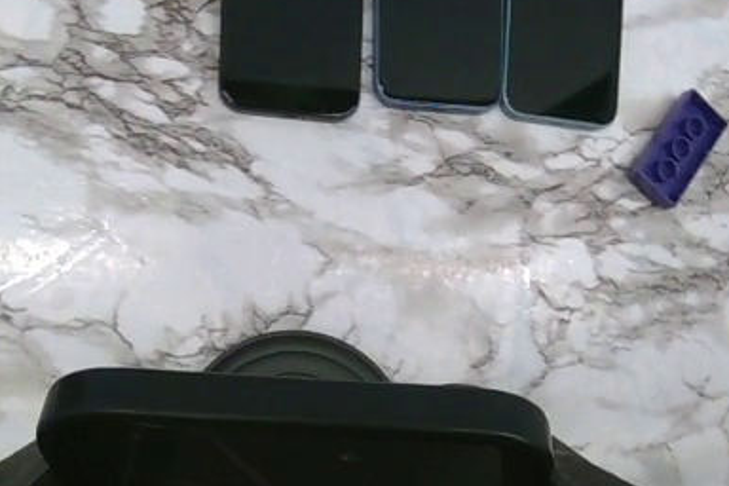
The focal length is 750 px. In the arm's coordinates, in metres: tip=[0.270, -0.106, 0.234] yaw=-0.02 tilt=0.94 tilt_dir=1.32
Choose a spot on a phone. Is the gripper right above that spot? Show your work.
Phone: at (437, 8)
Spot straight below the gripper: (305, 423)
Gap right in the picture: about 0.124 m
Gap up in the picture: about 0.193 m
Picture right, in the arm's axes = (cos(yaw), sin(yaw)) = (cos(-0.02), sin(-0.02)) = (1.000, -0.020)
Picture up, in the arm's axes = (-sin(yaw), cos(yaw)) = (0.020, 1.000)
Move = gap right * picture right + gap up * picture up = 0.124 * (1.000, -0.020) + 0.193 * (0.020, 1.000) = (0.128, 0.191) m
Target = tip + move = (0.270, -0.106) + (0.128, 0.191) = (0.398, 0.085) m
Distance to move = sqrt(0.128^2 + 0.191^2) = 0.230 m
Lined up (within 0.02 m)? 0.230 >= 0.02, so no
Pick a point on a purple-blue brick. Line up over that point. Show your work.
Purple-blue brick: at (674, 149)
Spot straight below the gripper: (305, 423)
Gap right in the picture: about 0.269 m
Gap up in the picture: about 0.128 m
Picture right, in the arm's axes = (cos(yaw), sin(yaw)) = (cos(-0.02), sin(-0.02)) = (1.000, -0.020)
Picture up, in the arm's axes = (-sin(yaw), cos(yaw)) = (0.020, 1.000)
Move = gap right * picture right + gap up * picture up = 0.269 * (1.000, -0.020) + 0.128 * (0.020, 1.000) = (0.272, 0.123) m
Target = tip + move = (0.270, -0.106) + (0.272, 0.123) = (0.542, 0.017) m
Distance to move = sqrt(0.272^2 + 0.123^2) = 0.299 m
Already lined up (within 0.02 m)? 0.299 >= 0.02, so no
